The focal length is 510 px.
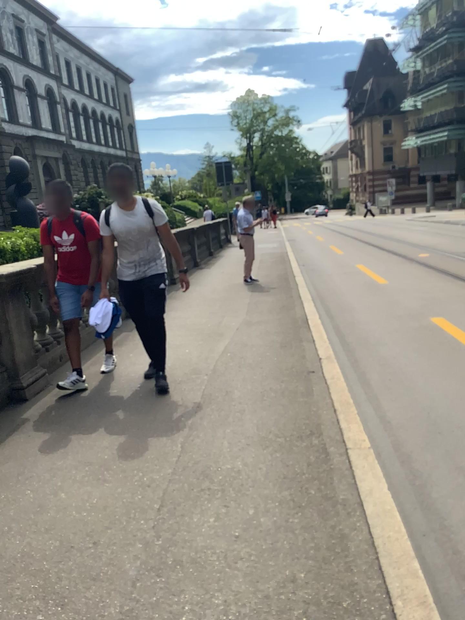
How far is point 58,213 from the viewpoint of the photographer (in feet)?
13.8

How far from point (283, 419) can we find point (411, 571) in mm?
1546

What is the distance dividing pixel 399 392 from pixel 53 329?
2.96m

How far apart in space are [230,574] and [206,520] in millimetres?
393

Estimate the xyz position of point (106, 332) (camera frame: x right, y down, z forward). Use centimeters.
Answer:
(-103, 24, 422)

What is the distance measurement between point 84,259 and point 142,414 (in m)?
1.46

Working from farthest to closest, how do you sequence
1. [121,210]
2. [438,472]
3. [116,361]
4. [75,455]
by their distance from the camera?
[116,361], [121,210], [75,455], [438,472]

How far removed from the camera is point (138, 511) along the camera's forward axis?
2.54 m

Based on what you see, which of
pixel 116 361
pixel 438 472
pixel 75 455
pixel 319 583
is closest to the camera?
pixel 319 583

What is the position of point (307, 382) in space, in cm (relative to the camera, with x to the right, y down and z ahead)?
(61, 64, 412)

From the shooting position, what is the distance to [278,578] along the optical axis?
78.6 inches

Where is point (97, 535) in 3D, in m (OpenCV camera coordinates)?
(-0.62, 1.07, 2.36)

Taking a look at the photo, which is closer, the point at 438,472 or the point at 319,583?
the point at 319,583

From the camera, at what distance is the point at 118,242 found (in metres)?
4.25

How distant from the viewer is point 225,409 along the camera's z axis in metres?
3.74

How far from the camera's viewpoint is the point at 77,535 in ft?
7.79

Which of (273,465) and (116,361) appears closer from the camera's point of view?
(273,465)

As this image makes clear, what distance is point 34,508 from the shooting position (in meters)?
2.62

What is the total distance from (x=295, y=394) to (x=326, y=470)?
113 cm

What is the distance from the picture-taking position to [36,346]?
4.34m

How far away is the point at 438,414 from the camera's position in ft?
11.7

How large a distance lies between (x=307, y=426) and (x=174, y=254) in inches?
71.6
